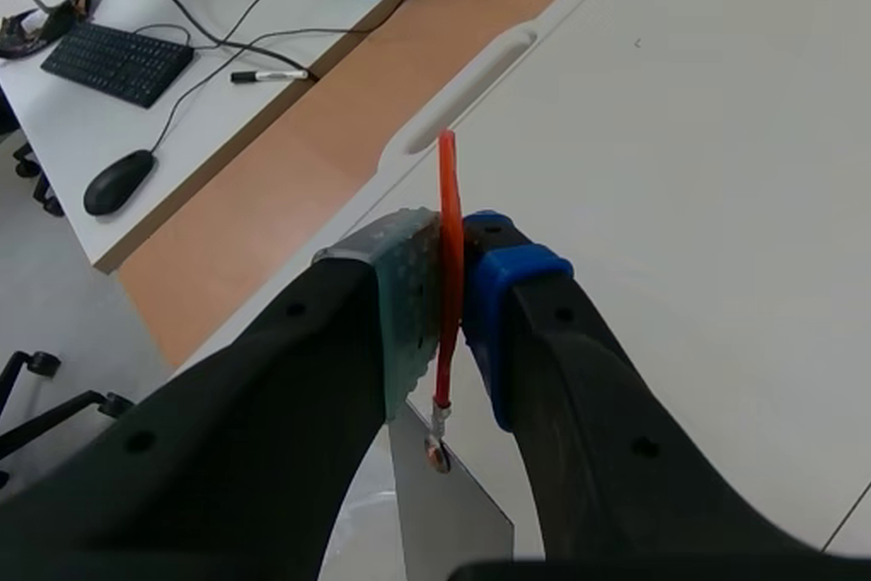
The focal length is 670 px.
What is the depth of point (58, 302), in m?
1.971
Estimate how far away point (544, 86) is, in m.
0.370
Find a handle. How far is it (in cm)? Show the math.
Pixel: (510, 45)
Edges: (383, 168), (533, 23)
Apparent size = sqrt((533 - 383)**2 + (168 - 23)**2) = 209 px
True size ~ 12.7 cm
Depth = focal length * true size / apparent size = 670 * 12.7 / 209 = 40.7 cm
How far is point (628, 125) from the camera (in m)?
0.336
